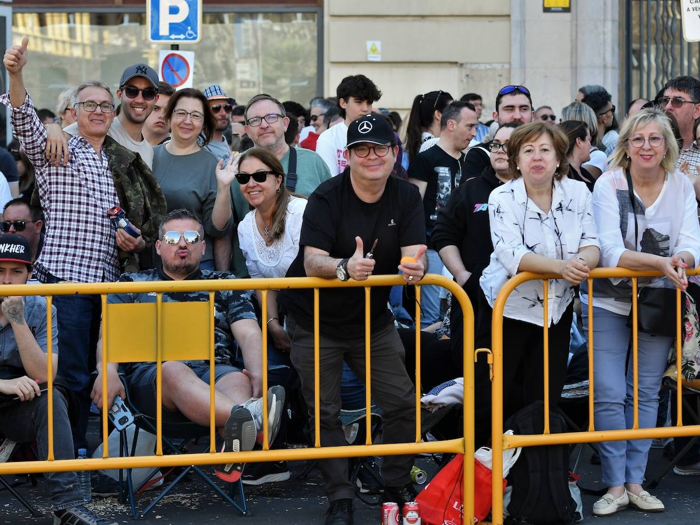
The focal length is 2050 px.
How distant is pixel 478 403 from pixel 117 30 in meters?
18.8

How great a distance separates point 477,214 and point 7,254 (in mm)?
2743

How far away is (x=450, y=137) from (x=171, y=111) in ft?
9.21

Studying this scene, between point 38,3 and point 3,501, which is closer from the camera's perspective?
point 3,501

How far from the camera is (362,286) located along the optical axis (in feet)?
34.8

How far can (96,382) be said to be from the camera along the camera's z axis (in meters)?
11.1

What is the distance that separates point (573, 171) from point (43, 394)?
13.4 feet

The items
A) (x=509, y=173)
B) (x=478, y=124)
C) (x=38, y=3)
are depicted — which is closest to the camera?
(x=509, y=173)

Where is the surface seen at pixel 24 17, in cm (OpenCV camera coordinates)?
(-462, -348, 2921)

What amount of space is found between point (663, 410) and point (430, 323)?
2.59m

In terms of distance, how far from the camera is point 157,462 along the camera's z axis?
1037 cm

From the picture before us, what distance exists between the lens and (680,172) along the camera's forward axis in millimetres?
11461

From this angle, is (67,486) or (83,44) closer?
(67,486)

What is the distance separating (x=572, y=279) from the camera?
1057 cm

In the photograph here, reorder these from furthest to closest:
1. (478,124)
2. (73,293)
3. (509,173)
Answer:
1. (478,124)
2. (509,173)
3. (73,293)

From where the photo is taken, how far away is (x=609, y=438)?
35.9 feet

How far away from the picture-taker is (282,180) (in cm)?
1245

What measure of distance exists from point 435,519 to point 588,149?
182 inches

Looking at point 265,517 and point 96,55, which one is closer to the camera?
point 265,517

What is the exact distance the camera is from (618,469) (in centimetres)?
1130

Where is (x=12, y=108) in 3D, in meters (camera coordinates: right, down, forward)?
(-1.94, -0.89, 11.82)

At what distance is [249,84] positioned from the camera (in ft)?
95.0

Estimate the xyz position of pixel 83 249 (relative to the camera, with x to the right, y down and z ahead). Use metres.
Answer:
(-1.61, -0.08, 12.40)
